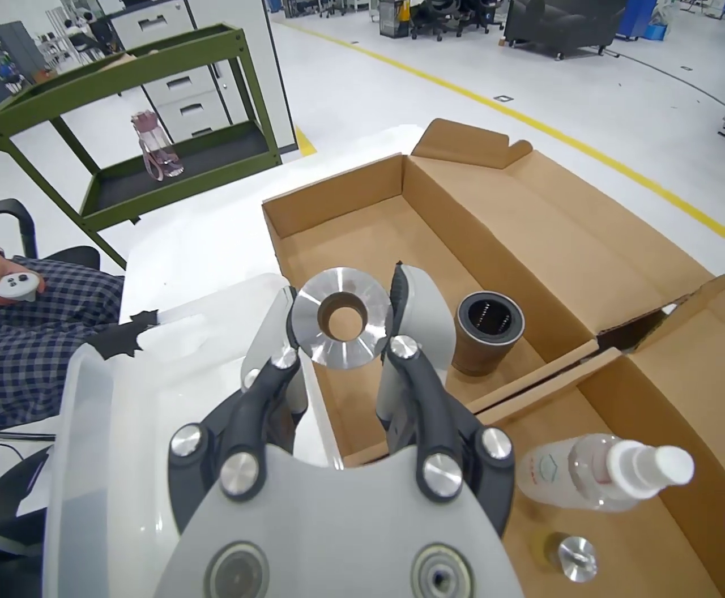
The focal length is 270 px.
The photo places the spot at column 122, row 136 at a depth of 240 cm.
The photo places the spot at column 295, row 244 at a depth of 40 cm.
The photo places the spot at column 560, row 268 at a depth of 25 cm.
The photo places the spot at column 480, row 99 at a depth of 200 cm.
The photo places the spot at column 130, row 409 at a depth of 29 cm.
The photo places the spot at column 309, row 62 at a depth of 310 cm.
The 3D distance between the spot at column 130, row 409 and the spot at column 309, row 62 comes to 400 cm.
